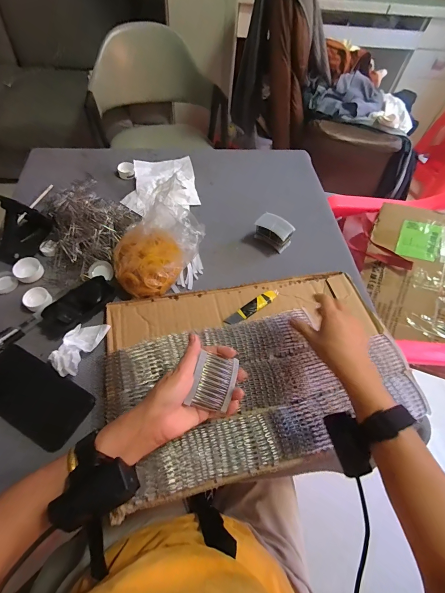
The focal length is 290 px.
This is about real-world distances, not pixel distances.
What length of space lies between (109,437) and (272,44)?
1154mm

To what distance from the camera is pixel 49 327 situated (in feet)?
1.51

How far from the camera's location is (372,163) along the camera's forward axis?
1137 millimetres

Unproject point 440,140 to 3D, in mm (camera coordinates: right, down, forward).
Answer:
(1454, -1037, 1934)

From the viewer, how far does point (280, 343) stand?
0.46 meters

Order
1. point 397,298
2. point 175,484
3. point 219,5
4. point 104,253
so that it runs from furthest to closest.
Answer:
point 219,5 > point 397,298 > point 104,253 > point 175,484

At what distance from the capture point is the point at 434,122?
1889 millimetres

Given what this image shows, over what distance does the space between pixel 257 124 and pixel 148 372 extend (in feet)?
6.16

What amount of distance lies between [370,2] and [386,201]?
1263 millimetres

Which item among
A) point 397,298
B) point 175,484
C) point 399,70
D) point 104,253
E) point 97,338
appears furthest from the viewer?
point 399,70

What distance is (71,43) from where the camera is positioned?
1.67 meters

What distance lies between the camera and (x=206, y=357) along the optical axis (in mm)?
361

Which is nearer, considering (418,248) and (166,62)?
(418,248)

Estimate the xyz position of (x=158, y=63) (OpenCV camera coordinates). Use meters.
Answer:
(-0.279, -1.017, 1.268)

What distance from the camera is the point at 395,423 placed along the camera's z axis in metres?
0.30

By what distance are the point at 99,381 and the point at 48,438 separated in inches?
3.54

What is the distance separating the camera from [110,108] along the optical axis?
126.6 cm

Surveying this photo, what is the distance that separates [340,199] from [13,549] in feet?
3.31

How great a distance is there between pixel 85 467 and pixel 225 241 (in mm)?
443

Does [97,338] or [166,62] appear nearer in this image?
[97,338]

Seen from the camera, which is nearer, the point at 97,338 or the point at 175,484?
the point at 175,484

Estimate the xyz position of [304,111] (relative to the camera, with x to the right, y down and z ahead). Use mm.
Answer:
(315, -710, 1116)

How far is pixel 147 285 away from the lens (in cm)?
46.9
